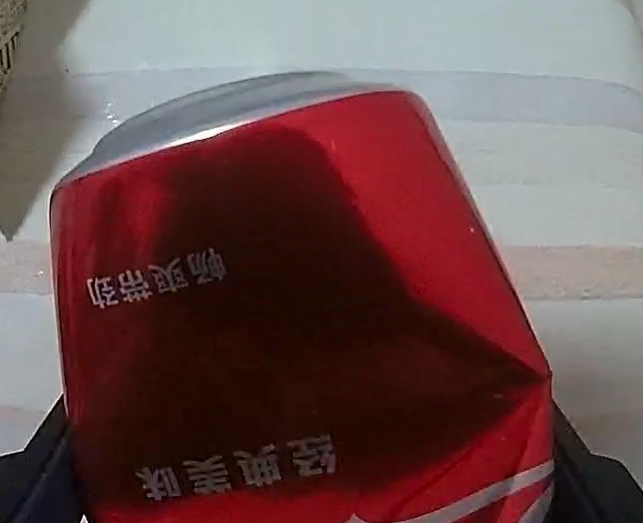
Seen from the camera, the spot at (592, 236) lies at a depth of 13.9 cm.
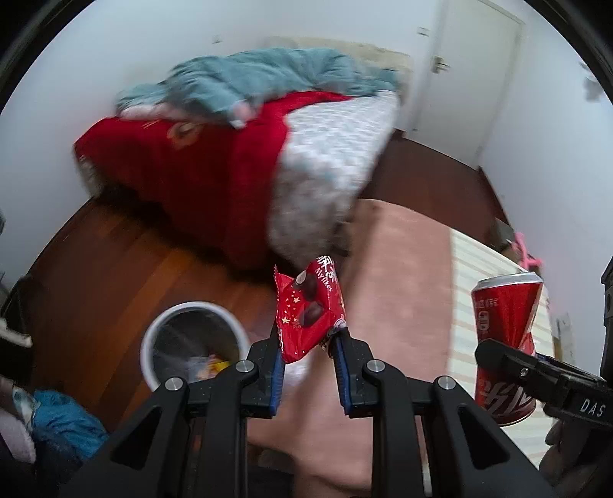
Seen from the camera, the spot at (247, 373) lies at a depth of 7.4 cm.
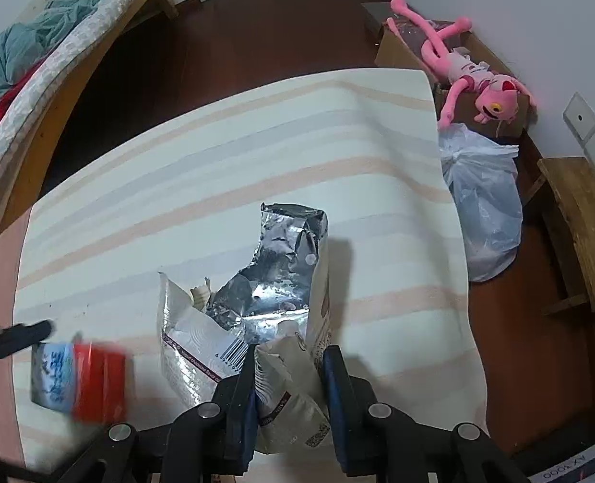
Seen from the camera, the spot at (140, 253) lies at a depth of 18.7 cm.
